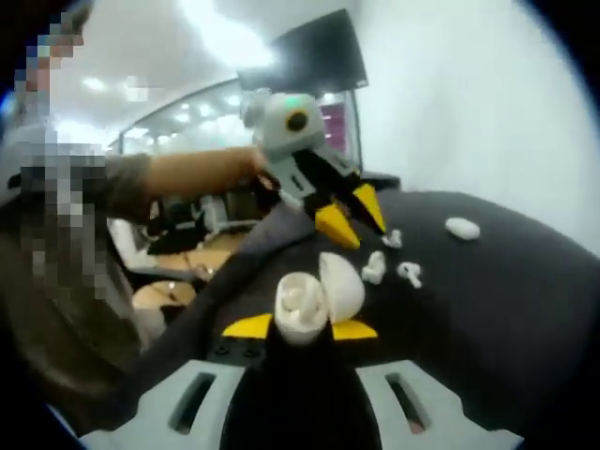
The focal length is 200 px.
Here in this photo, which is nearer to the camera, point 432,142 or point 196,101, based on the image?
point 432,142

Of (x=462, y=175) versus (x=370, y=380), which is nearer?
(x=370, y=380)

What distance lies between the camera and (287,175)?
0.206m

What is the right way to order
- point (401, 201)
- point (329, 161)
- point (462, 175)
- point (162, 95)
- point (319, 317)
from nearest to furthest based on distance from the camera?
1. point (319, 317)
2. point (329, 161)
3. point (401, 201)
4. point (462, 175)
5. point (162, 95)

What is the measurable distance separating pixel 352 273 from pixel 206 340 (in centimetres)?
11.1

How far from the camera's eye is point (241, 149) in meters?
0.281

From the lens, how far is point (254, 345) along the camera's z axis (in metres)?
0.077

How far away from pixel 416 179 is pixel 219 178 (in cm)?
110.9

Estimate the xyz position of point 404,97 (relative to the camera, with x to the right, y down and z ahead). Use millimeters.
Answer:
(633, -783, 908)

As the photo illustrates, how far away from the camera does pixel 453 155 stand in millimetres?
611

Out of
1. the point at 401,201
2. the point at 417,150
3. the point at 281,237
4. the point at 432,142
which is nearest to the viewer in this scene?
the point at 281,237

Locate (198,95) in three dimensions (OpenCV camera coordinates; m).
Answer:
(-1.628, -2.088, 2.358)

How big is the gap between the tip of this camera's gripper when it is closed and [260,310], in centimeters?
4.9

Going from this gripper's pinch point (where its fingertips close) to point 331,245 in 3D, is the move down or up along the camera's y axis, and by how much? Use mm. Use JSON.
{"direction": "up", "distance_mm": 30}

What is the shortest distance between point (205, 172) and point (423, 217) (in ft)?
1.279

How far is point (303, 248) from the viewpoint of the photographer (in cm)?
25.9

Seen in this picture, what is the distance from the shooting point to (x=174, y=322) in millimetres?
129

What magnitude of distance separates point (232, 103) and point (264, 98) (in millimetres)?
3026

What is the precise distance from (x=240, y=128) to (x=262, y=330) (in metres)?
3.019

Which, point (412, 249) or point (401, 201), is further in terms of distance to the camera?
point (401, 201)

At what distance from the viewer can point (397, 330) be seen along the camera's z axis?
0.108 metres

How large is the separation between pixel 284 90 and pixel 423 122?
0.713 meters

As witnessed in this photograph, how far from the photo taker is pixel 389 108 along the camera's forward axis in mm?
1178

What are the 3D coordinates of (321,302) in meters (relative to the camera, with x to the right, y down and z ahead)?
(0.011, 0.042, 0.104)

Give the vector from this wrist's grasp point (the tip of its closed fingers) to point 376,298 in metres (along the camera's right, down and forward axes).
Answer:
(0.050, 0.003, 0.018)

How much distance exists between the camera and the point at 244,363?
0.210 ft

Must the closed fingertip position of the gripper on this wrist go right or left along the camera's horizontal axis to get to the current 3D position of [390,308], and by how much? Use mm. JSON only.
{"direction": "right", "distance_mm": 56}
